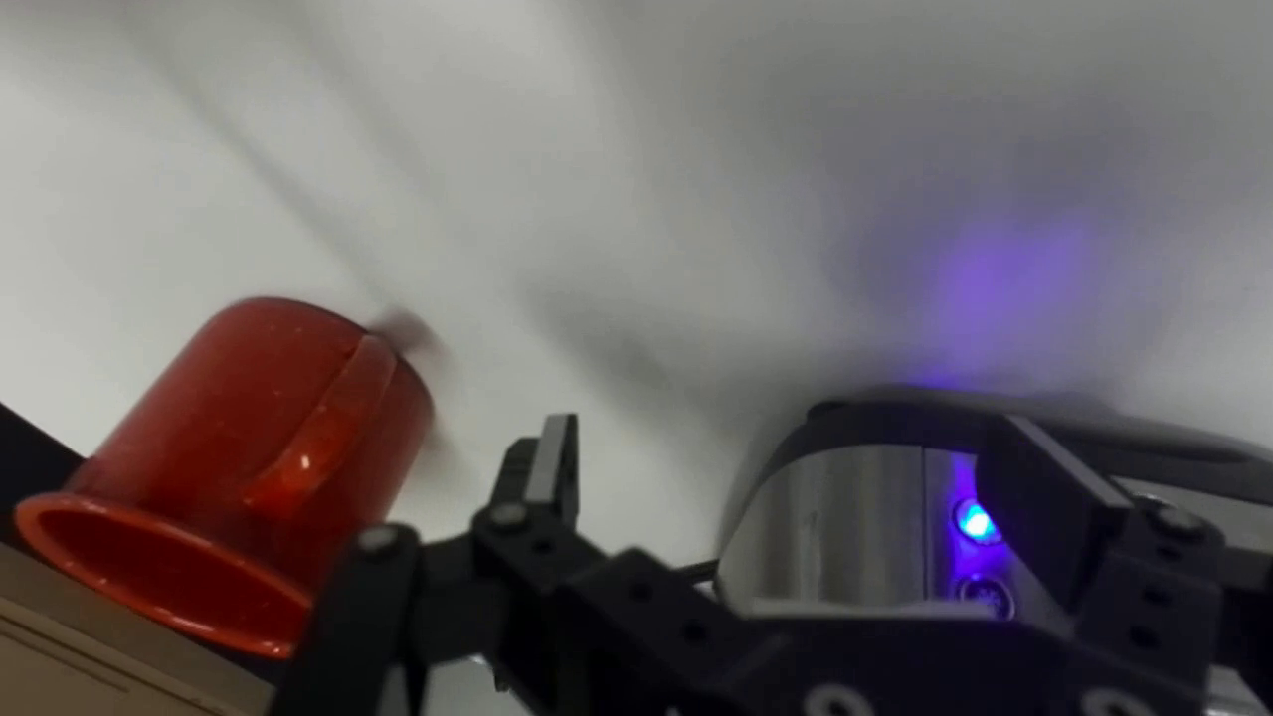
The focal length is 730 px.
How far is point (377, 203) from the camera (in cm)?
18.6
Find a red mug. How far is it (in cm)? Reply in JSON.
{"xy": [238, 399], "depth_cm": 19.7}
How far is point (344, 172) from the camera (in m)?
0.181
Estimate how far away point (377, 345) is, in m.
0.214
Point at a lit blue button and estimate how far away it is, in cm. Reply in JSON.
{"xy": [975, 520], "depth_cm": 14.9}
